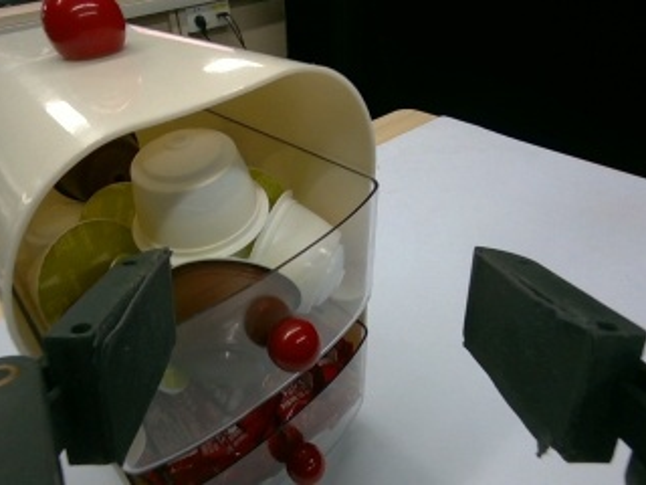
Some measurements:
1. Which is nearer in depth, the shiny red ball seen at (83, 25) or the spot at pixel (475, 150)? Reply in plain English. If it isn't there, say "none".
I'd say the shiny red ball seen at (83, 25).
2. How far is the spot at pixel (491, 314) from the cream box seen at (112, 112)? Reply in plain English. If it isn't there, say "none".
Roughly 10.0 cm in a straight line.
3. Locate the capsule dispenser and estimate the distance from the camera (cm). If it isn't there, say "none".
(162, 203), 14.1 cm
